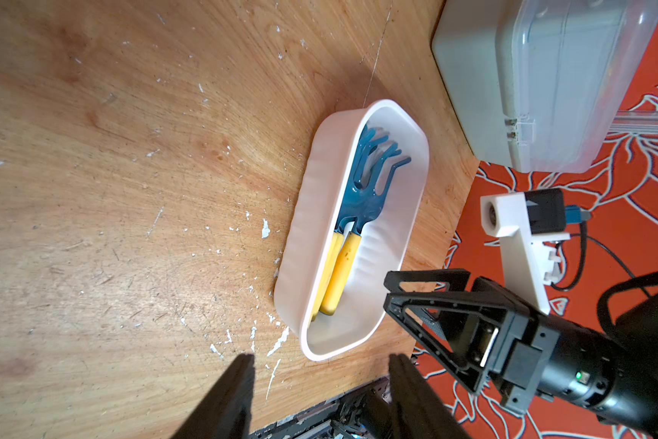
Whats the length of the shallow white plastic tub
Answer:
About 23.7 cm.
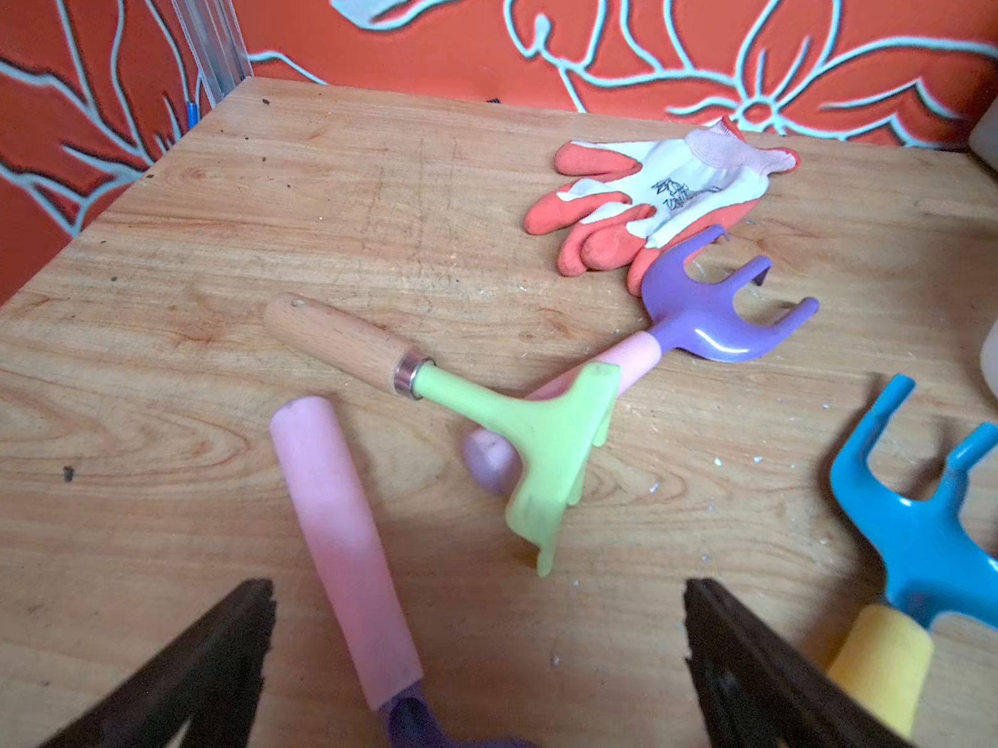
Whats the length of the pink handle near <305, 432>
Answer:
About 9.8 cm.
